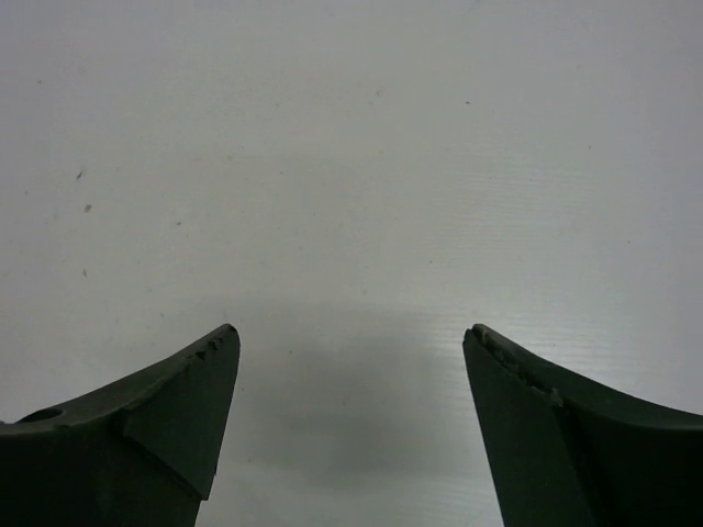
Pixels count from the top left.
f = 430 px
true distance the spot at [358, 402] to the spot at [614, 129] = 9.4 inches
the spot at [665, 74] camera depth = 11.1 inches
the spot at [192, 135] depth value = 12.2 inches
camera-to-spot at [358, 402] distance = 10.2 inches
